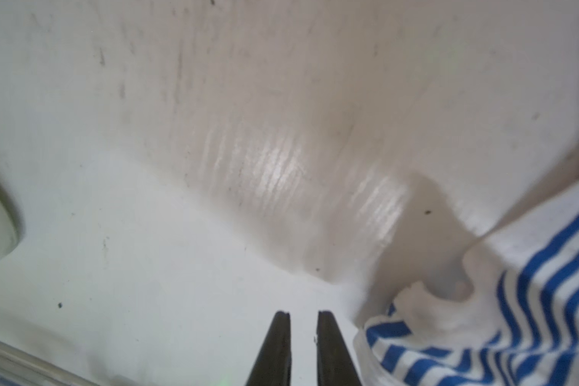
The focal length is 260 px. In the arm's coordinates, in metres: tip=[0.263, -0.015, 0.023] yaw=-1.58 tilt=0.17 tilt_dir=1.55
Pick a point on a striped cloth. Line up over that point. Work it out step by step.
Striped cloth: at (438, 358)
Where the gripper would land: (309, 285)
Offset right in the image ≈ 0.051 m
Offset up in the image ≈ -0.010 m
Image right, in the arm's axes = (cos(yaw), sin(yaw)) = (cos(-1.58), sin(-1.58)) = (-0.009, -1.000)
Image up, in the arm's axes = (-sin(yaw), cos(yaw)) = (1.000, -0.009)
Move = offset right * image right + offset up * image up = 0.051 * (-0.009, -1.000) + (-0.010) * (1.000, -0.009) = (-0.010, -0.051) m
Goal = tip + move = (0.263, -0.015) + (-0.010, -0.051) = (0.253, -0.066) m
Distance to move = sqrt((-0.010)^2 + (-0.051)^2) = 0.052 m
Lined up before moving (within 0.02 m)? 0.052 >= 0.02, so no
